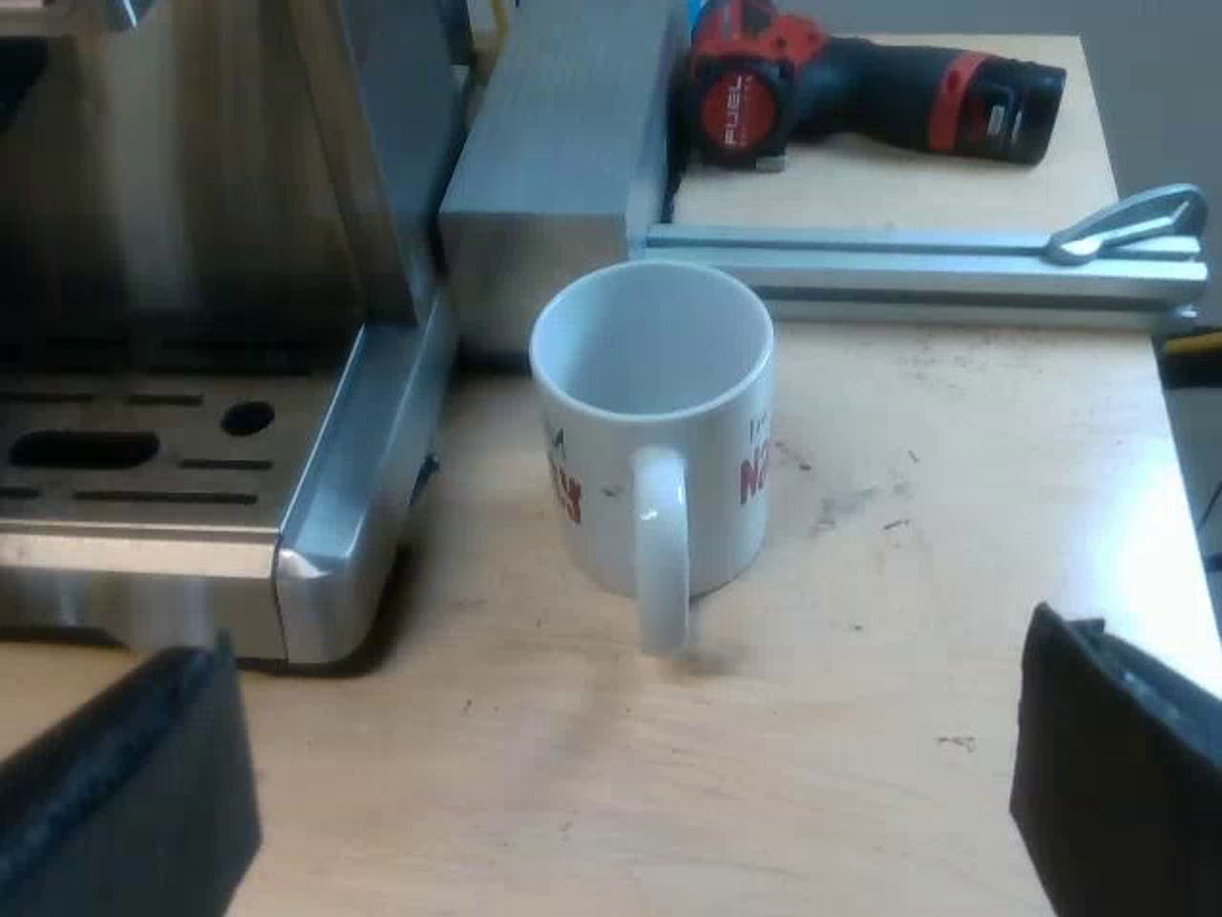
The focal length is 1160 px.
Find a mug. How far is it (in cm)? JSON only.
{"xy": [653, 430], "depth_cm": 36.3}
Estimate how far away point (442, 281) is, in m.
0.483
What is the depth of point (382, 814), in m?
0.383
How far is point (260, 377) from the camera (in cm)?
44.0
